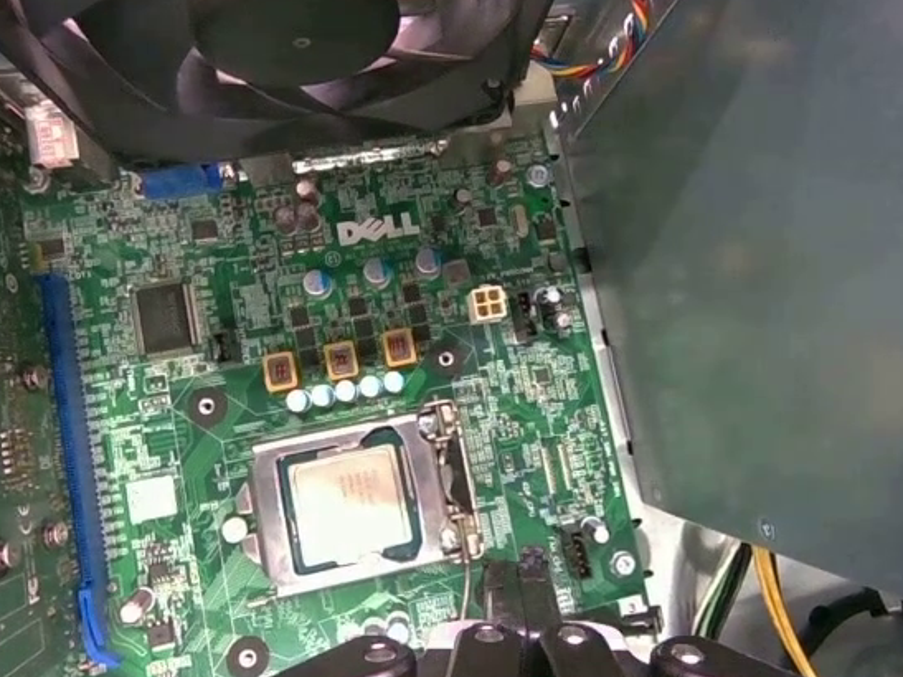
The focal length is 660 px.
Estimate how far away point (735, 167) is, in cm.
14.0
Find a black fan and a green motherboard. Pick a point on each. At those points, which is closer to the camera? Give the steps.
Black fan: pixel (200, 33), depth ≈ 11.4 cm
Green motherboard: pixel (273, 329), depth ≈ 20.6 cm
Comparison: 11.4 < 20.6
Closer to the camera: black fan
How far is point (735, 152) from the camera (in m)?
0.139
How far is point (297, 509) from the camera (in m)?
0.195
